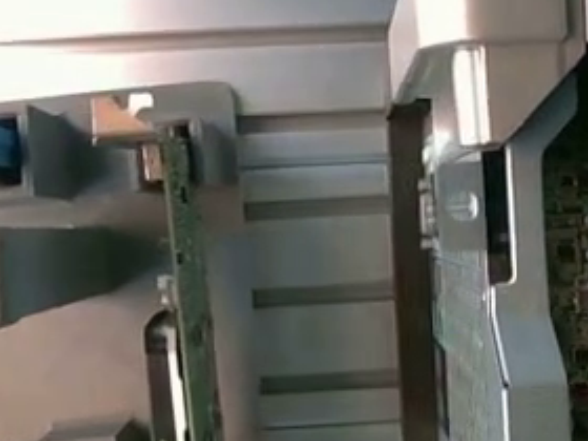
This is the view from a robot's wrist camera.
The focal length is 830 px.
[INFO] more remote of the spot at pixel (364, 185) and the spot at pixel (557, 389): The spot at pixel (364, 185)
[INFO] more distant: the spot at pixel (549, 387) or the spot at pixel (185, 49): The spot at pixel (185, 49)
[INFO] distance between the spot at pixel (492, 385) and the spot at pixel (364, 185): 16.9 cm
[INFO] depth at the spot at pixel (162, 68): 38.6 cm
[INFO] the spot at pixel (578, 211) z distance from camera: 35.4 cm
